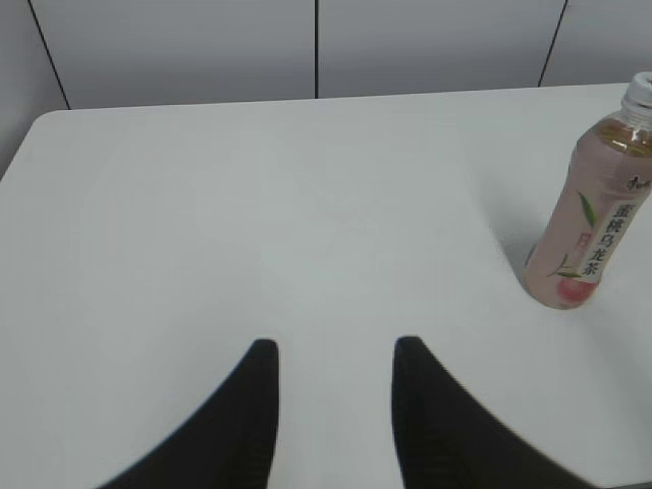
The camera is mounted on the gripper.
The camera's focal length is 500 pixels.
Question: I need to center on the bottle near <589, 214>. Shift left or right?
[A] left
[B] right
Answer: B

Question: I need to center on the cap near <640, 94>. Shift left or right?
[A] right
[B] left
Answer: A

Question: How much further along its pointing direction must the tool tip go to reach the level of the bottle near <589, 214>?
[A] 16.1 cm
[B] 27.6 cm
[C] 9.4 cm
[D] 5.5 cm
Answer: B

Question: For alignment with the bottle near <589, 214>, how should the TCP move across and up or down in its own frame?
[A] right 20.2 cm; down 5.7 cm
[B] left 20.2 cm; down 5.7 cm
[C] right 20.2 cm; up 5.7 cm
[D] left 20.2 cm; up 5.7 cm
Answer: A

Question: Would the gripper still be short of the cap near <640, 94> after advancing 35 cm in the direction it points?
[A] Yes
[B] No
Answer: B

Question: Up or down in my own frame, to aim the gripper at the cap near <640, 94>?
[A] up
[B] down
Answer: A

